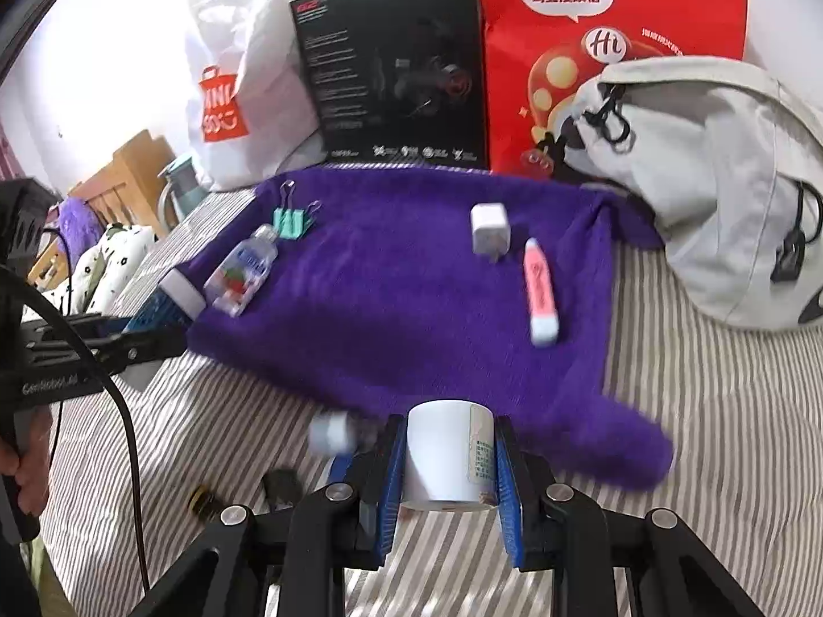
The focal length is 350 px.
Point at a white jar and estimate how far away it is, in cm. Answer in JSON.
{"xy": [445, 459], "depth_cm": 9.4}
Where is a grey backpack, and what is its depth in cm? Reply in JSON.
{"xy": [726, 189], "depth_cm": 14.3}
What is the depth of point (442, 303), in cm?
23.1
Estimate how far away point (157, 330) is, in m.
0.15
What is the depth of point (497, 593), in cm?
12.9
